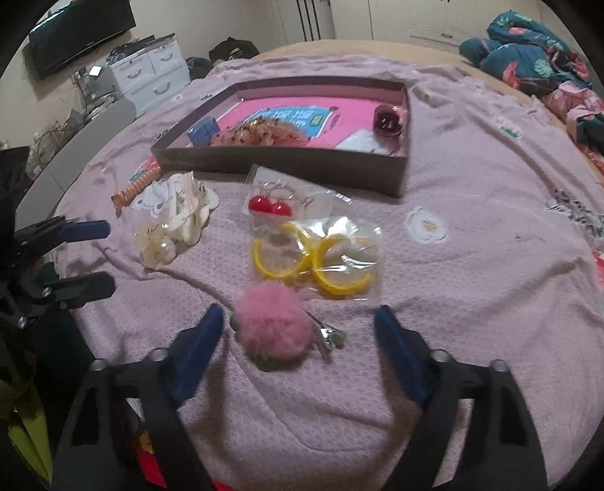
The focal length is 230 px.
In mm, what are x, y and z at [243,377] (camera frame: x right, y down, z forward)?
(-31, 70, 110)

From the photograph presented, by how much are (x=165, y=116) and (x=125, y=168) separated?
0.182 m

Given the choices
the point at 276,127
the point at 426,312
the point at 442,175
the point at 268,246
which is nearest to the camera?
the point at 426,312

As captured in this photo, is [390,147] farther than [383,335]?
Yes

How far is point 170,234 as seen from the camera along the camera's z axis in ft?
0.524

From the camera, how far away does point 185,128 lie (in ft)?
0.933

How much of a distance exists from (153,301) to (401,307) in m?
0.171

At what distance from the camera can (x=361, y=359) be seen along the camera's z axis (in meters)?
0.105

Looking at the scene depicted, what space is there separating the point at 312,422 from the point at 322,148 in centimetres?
17.8

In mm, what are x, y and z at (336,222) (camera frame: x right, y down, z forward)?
(23, -16, 140)

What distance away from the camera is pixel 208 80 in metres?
0.531

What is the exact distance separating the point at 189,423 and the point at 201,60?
6.737 ft

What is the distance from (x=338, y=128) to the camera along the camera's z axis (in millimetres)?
246

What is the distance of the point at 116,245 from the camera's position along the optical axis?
0.190 meters

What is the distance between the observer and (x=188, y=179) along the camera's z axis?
0.186 meters

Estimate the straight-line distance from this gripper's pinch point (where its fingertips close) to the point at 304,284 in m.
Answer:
0.016

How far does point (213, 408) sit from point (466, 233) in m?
0.203

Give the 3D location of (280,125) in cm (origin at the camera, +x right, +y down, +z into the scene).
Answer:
(-2.1, -13.2, 22.5)

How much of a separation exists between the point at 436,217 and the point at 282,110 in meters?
0.260

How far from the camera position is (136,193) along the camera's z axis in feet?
0.771

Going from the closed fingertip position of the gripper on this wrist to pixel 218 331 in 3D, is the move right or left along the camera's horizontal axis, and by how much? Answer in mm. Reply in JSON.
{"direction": "left", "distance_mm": 41}

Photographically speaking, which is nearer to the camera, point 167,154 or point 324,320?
point 324,320

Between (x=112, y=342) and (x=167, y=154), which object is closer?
(x=112, y=342)

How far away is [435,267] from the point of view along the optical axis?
5.01 inches

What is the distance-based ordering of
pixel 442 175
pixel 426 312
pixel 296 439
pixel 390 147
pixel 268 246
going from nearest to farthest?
1. pixel 296 439
2. pixel 426 312
3. pixel 268 246
4. pixel 442 175
5. pixel 390 147

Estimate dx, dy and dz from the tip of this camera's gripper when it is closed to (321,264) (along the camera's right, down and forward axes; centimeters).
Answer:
(1.1, -2.7, 0.1)

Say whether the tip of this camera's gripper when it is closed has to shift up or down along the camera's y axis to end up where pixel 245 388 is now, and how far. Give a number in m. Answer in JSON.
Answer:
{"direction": "down", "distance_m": 0.039}
